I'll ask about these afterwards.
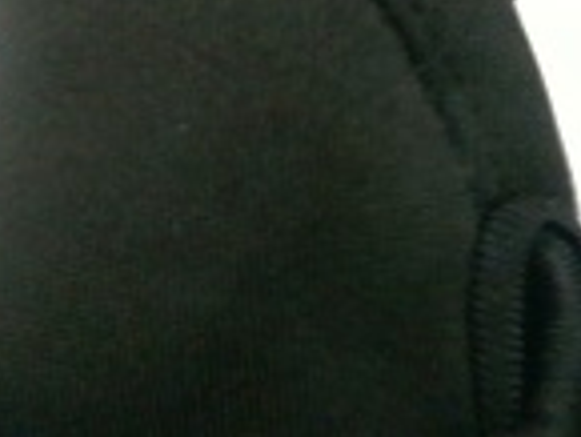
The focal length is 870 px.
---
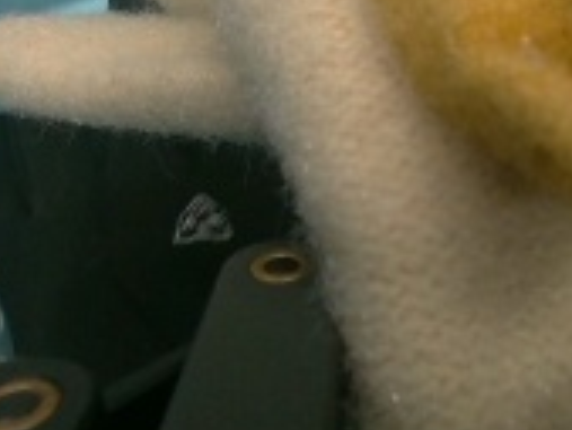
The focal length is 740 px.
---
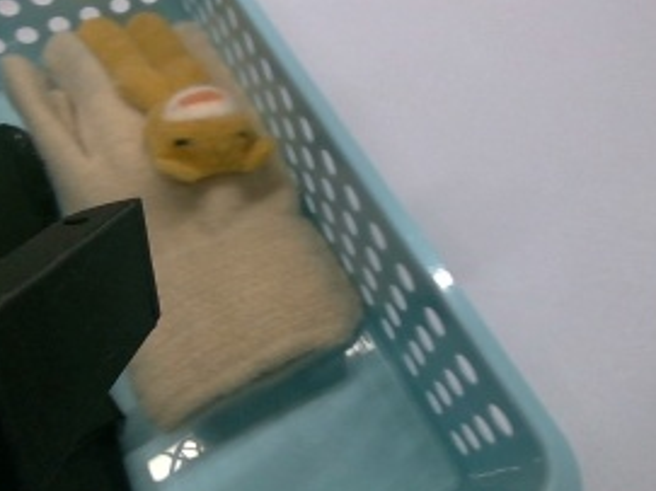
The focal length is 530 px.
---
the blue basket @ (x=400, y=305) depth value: 165 millimeters
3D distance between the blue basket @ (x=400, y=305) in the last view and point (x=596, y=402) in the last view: 98 millimeters
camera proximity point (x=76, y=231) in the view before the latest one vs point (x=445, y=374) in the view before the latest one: point (x=445, y=374) in the view before the latest one
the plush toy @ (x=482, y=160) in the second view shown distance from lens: 67 millimeters
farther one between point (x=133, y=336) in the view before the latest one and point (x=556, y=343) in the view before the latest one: point (x=133, y=336) in the view before the latest one
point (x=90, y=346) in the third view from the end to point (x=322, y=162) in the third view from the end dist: 26 millimeters
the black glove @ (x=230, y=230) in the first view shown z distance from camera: 76 millimeters
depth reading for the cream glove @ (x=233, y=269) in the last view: 179 millimeters
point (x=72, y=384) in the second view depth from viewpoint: 68 millimeters
